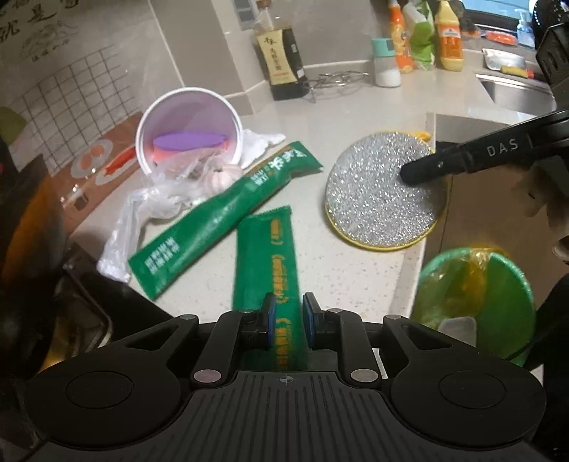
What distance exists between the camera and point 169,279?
232 mm

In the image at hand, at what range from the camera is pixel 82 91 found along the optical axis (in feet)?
1.244

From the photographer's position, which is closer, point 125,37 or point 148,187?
point 148,187

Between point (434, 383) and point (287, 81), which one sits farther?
point (287, 81)

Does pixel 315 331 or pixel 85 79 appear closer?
pixel 315 331

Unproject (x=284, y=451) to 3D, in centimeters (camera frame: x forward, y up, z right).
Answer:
(3.7, -4.0, 0.0)

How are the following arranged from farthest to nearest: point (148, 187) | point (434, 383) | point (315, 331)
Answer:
point (148, 187) → point (315, 331) → point (434, 383)

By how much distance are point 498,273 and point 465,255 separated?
0.109m

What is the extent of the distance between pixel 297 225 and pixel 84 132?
512 millimetres

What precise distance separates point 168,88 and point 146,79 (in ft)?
0.241

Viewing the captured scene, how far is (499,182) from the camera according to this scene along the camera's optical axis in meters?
0.376

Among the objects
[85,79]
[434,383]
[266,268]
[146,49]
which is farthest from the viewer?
[146,49]

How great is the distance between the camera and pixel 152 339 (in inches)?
3.00

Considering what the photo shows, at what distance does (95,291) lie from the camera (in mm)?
257

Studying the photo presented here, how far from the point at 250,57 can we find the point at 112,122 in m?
0.354

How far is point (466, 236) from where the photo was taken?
0.502m

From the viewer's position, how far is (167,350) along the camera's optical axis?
0.230 ft

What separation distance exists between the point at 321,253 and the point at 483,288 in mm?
556

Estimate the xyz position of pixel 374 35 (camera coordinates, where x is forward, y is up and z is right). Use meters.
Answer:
(0.477, 0.473, 0.213)

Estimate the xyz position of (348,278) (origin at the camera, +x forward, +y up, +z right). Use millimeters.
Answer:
(197, -33, 48)

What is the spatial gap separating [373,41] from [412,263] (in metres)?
0.519

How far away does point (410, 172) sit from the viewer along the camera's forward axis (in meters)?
0.177

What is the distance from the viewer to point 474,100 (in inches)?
15.15
